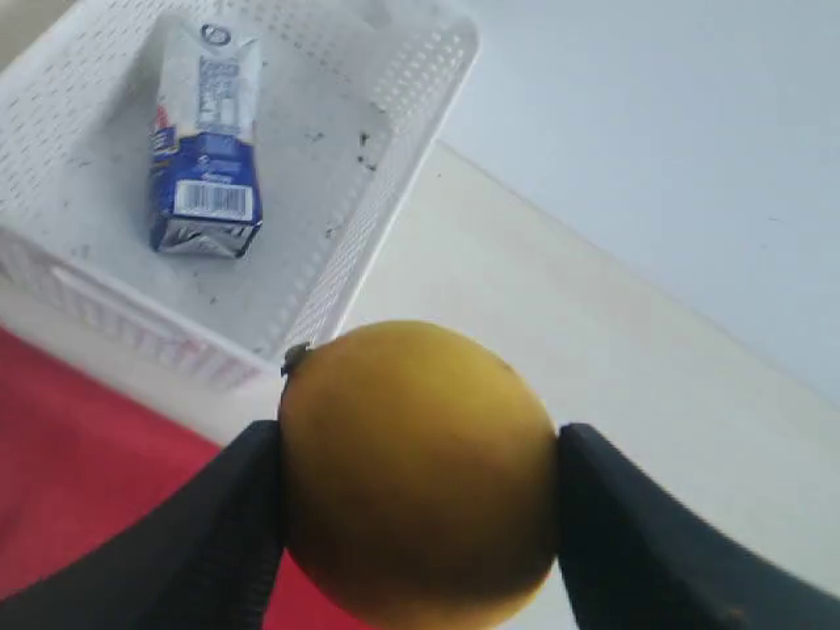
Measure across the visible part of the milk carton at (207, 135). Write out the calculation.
True span ≈ 4.4 cm
Endpoints: (152, 135), (253, 135)
Span in the image = 253 - 152 = 101 px
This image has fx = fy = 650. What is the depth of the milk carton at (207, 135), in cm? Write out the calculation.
Depth = focal length · true span / span in the image = 650 · 4.4 / 101 = 28.3 cm
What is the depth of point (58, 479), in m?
0.263
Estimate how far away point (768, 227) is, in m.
0.370
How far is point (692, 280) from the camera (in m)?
0.429
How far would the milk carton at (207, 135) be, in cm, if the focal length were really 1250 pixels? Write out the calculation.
Depth = focal length · true span / span in the image = 1250 · 4.4 / 101 = 54.5 cm
